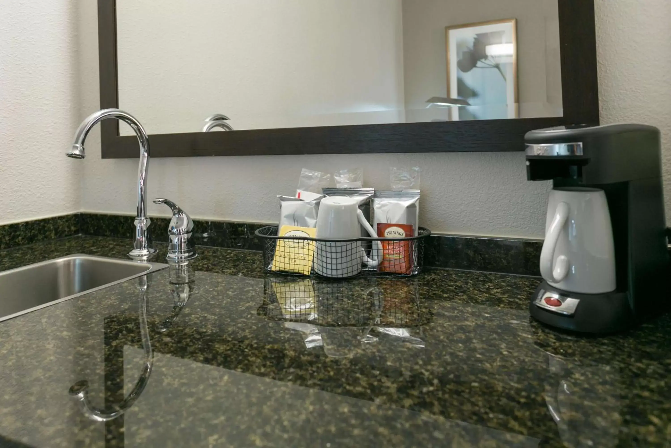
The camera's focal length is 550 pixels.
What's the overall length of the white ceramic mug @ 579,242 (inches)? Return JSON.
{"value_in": 4.4}
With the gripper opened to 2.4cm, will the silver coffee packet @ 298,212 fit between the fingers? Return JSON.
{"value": false}
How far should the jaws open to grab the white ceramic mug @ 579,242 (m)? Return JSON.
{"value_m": 0.073}
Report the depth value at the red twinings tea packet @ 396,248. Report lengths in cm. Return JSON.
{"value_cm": 77.3}
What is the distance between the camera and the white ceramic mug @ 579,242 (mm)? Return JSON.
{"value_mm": 585}
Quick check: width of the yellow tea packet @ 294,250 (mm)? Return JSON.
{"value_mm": 69}
